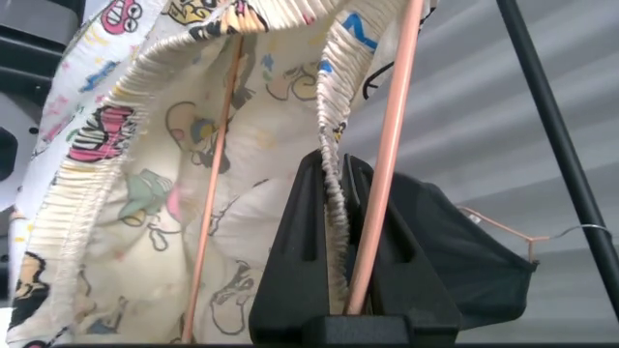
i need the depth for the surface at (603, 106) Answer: Roughly 869 mm from the viewpoint.
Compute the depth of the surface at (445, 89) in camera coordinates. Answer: Somewhere near 1190 mm.
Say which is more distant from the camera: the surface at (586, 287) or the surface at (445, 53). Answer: I'd go with the surface at (445, 53).
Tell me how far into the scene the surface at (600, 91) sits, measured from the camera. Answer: 873 mm.
